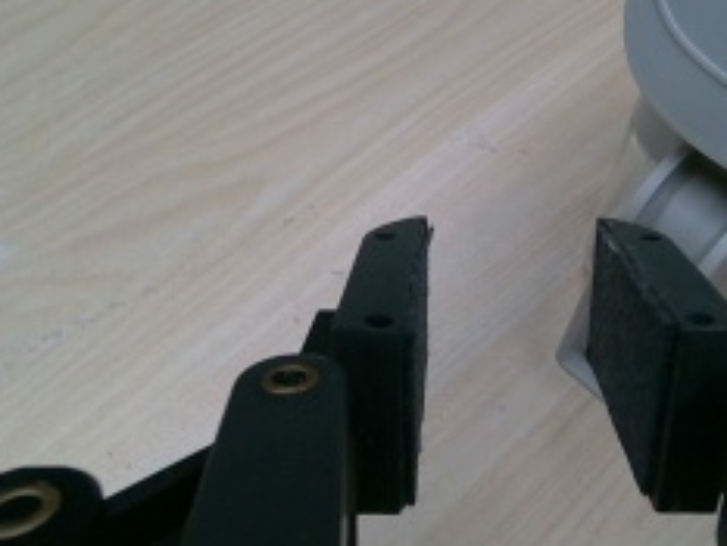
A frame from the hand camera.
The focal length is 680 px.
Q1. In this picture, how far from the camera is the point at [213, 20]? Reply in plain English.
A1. Looks like 30.7cm.

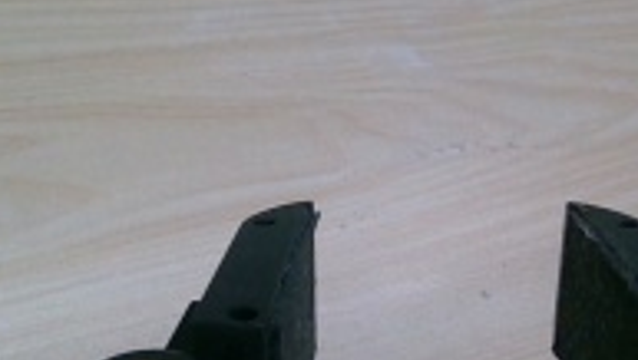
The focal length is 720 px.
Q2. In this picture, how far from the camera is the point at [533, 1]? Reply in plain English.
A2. Looks like 29.7cm.

